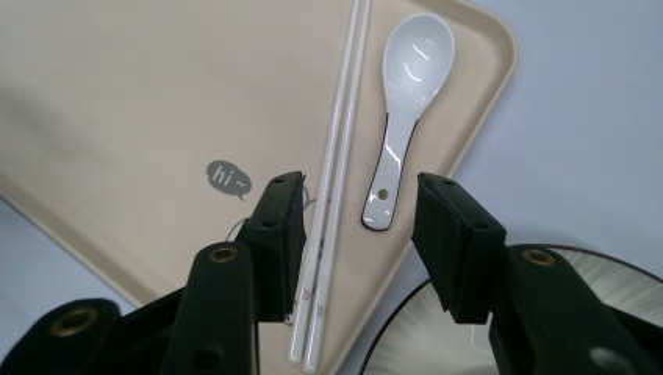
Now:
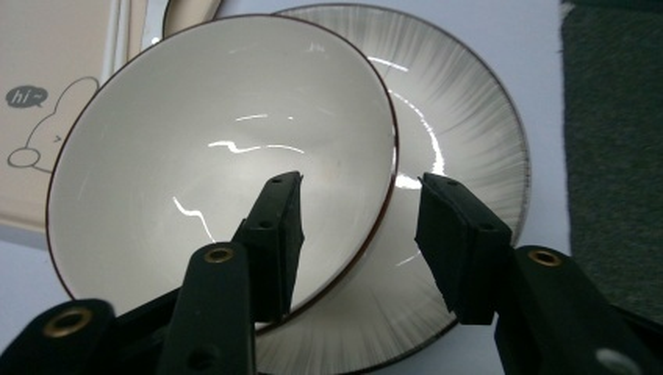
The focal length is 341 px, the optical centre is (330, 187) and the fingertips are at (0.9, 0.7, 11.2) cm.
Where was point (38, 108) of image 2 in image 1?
[239, 201]
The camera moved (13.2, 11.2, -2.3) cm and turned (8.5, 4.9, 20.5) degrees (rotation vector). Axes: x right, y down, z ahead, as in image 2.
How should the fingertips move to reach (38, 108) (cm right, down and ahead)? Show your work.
Same point in image 1: (239, 201)
Lens distortion: small
With the camera's turn undone = (239, 201) rotated by (-8.5, -4.9, -20.5) degrees = (225, 291)
Disparity in x = 225 - 38 = 187 px
Pixels from centre = 225 - 330 = -105 px
Depth = (focal length * move right - pixels from centre * move ahead) / disparity = (341 * 13.2 - (-105) * (-2.3)) / 187 = (4501.2 - 241.5) / 187 = 4259.7 / 187 = 22.8 cm
Right of the camera ≈ -19.8 cm
Down from the camera ≈ -5.3 cm
From the fingertips = (right, down, depth) - fingertips = (-19.8, -5.3, 22.8) - (0.9, 0.7, 11.2) = (-20.7, -6.0, 11.6) cm
If I closed now, would that point be between the fingertips? no
